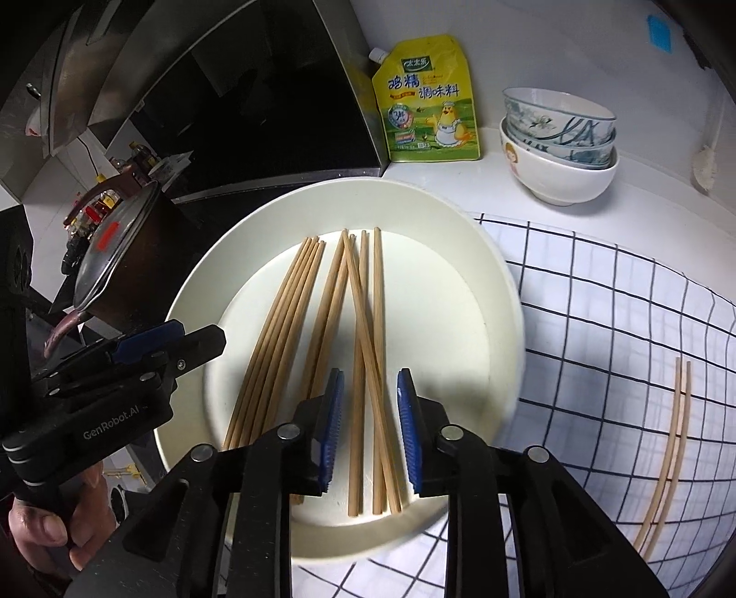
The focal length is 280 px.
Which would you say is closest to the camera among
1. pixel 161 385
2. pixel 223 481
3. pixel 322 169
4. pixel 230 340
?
pixel 223 481

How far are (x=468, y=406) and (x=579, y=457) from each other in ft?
0.339

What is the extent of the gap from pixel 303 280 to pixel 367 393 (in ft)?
0.402

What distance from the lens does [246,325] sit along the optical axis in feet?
0.851

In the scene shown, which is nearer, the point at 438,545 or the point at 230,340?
the point at 438,545

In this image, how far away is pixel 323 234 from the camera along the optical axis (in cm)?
28.1

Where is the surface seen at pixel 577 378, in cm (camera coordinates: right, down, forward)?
(16.1, 5.0, 17.1)

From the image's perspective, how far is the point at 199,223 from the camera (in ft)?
1.538

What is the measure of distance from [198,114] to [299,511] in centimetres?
56.0

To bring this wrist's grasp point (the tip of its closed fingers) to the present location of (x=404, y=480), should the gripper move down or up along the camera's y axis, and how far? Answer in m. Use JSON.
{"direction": "down", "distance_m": 0.071}

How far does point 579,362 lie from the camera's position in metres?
0.176

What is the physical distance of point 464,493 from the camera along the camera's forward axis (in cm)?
5.4

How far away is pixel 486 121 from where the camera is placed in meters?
0.284

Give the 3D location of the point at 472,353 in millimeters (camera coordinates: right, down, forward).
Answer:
(71, 28, 186)

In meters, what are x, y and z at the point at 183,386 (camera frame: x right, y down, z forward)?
(-0.178, 0.070, 0.221)

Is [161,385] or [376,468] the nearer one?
[161,385]

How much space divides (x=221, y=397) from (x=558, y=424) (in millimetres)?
284

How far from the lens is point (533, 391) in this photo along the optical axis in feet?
0.589

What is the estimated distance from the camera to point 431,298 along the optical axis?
21.5 centimetres

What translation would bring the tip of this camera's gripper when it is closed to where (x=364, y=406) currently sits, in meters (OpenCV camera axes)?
(-0.005, 0.029, 0.061)

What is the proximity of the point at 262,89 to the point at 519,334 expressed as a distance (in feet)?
1.306

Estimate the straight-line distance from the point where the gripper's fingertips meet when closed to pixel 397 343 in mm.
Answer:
81

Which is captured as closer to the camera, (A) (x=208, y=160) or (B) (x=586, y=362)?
(B) (x=586, y=362)

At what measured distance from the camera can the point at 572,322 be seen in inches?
7.53

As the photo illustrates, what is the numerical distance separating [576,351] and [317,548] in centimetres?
22.8

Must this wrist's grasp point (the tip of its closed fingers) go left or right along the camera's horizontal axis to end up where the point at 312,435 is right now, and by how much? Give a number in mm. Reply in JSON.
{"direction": "left", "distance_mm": 19}

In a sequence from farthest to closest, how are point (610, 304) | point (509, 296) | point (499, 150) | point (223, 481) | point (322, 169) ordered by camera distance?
1. point (322, 169)
2. point (499, 150)
3. point (610, 304)
4. point (509, 296)
5. point (223, 481)
